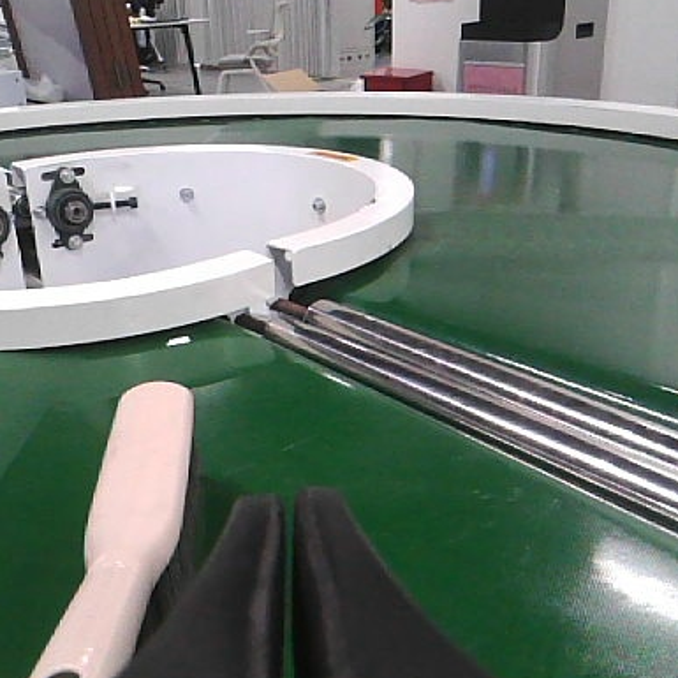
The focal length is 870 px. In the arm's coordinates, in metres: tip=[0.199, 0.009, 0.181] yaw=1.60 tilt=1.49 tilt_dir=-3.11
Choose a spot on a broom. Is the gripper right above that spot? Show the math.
Broom: pixel (131, 527)
Where the gripper would land: below the picture
Error right in the picture ≈ -0.061 m
Error up in the picture ≈ 0.174 m
Picture right, in the arm's axes = (cos(yaw), sin(yaw)) = (cos(1.60), sin(1.60)) = (-0.029, 1.000)
Picture up, in the arm's axes = (-sin(yaw), cos(yaw)) = (-1.000, -0.029)
Move = error right × picture right + error up × picture up = -0.061 × (-0.029, 1.000) + 0.174 × (-1.000, -0.029) = (-0.172, -0.066) m
Target = tip + move = (0.199, 0.009) + (-0.172, -0.066) = (0.027, -0.057) m
Length of the move = √((-0.172)² + (-0.066)²) = 0.184 m
Lined up (within 0.02 m)? 0.184 ≥ 0.02, so no
